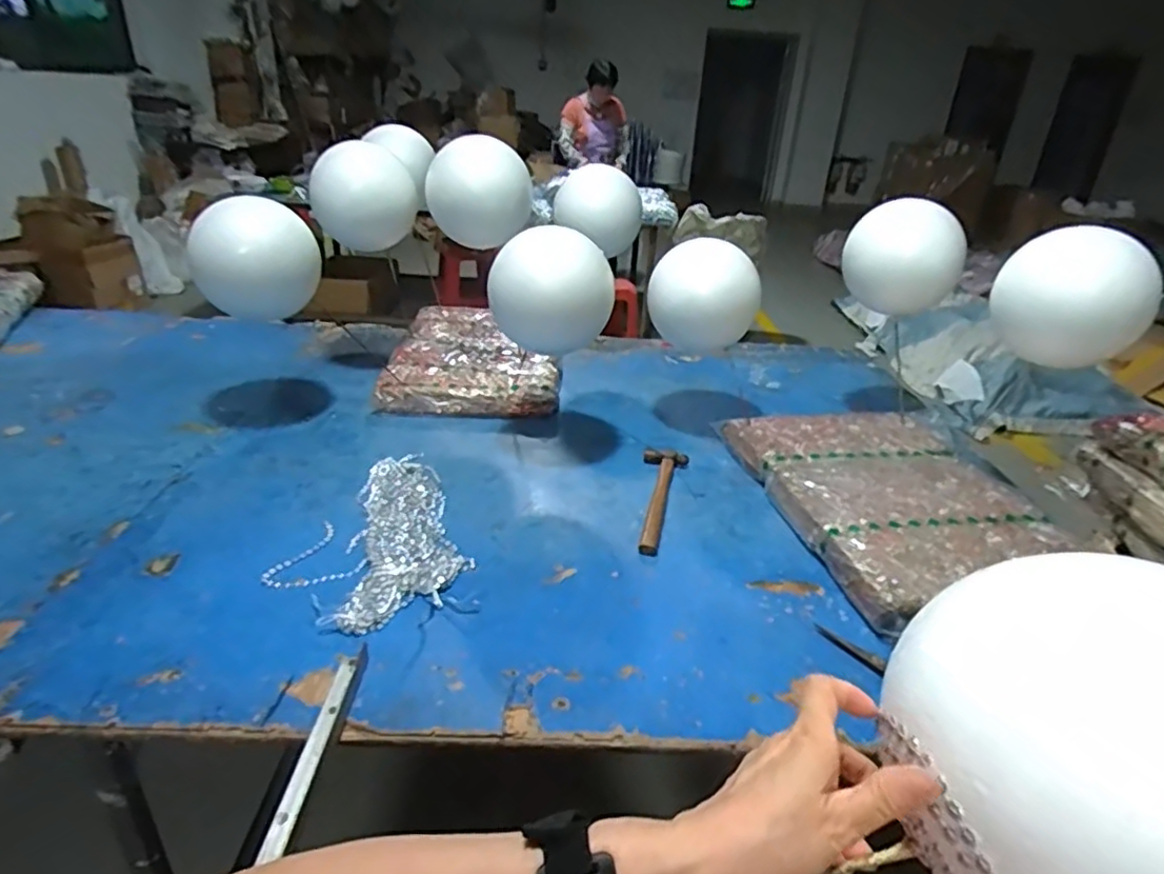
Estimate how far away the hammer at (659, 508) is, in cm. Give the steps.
Edge pixels: (660, 449), (655, 555)
Real size parallel to the image plane ≈ 16.6 cm
Size in pixels = √((660 - 655)² + (555 - 449)²) = 106 px
Focal length ≈ 650 px
Depth = focal length · real size / size in pixels = 650 · 16.6 / 106 = 101.8 cm
